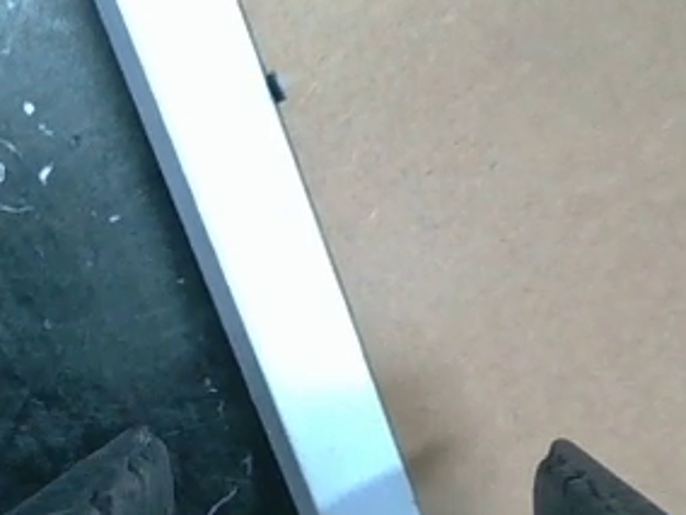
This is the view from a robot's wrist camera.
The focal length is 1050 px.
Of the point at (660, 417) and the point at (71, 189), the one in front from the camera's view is the point at (71, 189).
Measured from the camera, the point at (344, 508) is 16.3 cm away.
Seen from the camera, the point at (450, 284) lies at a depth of 16.6 cm.
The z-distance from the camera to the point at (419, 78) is 16.0 cm.
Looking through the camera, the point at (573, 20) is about 16.9 cm away.
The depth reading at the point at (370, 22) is 15.6 cm.
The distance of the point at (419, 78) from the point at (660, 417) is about 7.6 cm.
